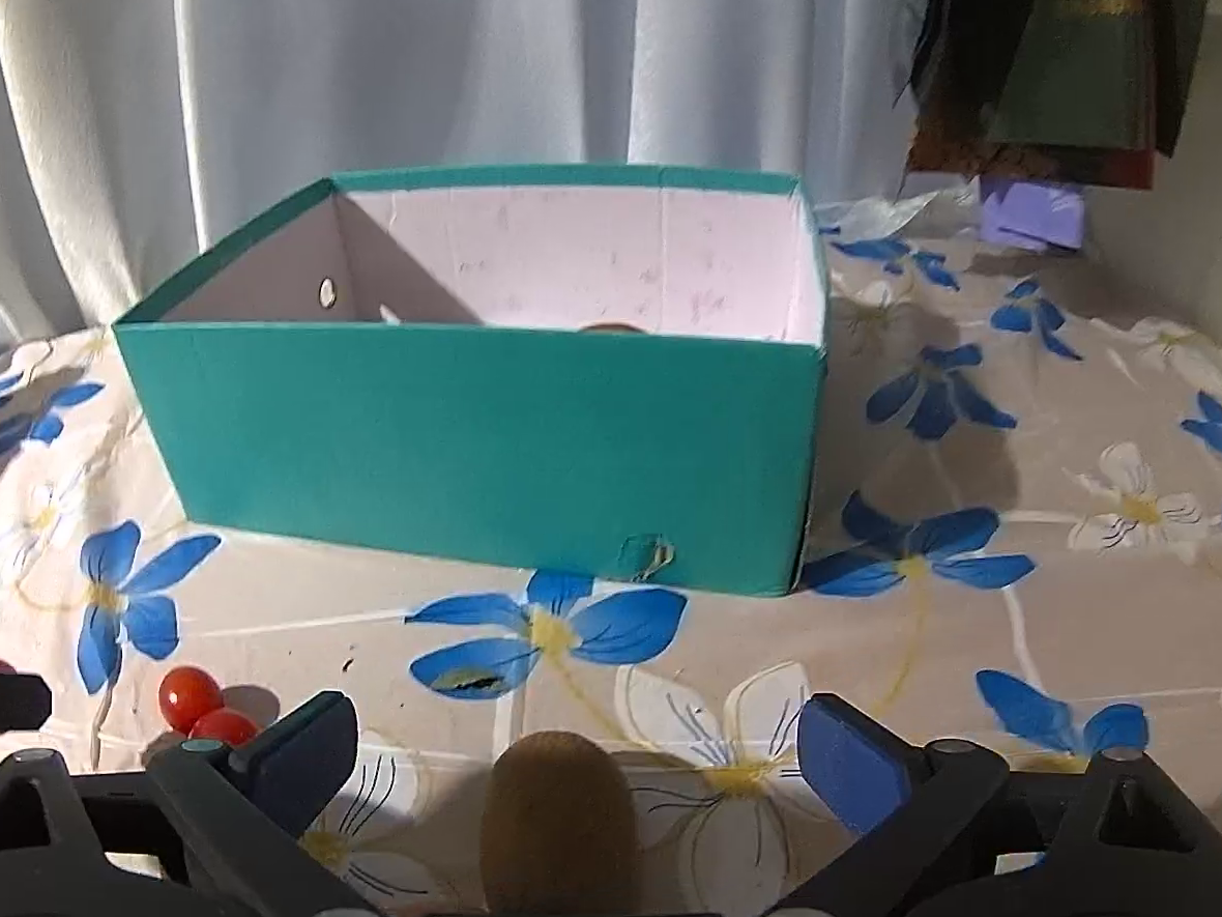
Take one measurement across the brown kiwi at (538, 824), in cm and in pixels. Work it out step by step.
Actual size ≈ 4.7 cm
Endpoints: (479, 824), (637, 824)
Size in the image = 637 - 479 = 158 px
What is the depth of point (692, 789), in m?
0.235
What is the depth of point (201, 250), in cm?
53.6
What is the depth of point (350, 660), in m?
0.285
